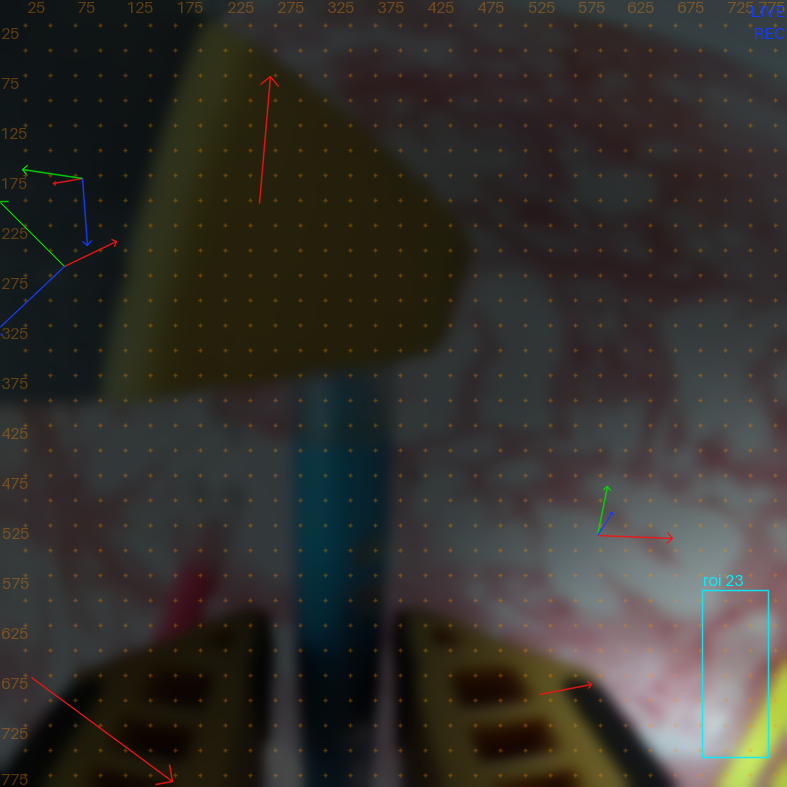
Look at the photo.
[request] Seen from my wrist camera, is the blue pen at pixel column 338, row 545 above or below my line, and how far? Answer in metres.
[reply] up by 0.029 m
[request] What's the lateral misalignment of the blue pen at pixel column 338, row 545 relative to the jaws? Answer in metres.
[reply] left by 0.002 m
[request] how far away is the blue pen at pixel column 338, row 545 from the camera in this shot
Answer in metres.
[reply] 0.075 m
